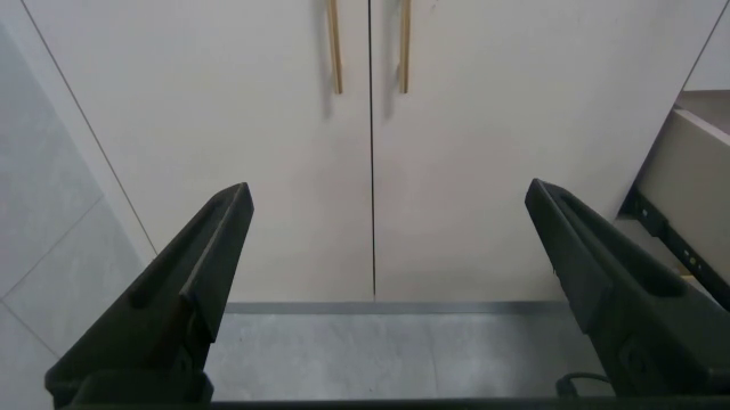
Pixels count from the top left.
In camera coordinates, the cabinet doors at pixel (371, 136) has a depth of 52.0 centimetres.
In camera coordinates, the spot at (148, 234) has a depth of 63.1 centimetres.
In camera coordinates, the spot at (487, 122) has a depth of 50.0 centimetres.
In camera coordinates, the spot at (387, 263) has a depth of 68.1 centimetres.
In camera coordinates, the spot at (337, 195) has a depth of 58.2 centimetres.
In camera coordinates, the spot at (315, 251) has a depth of 65.9 centimetres.
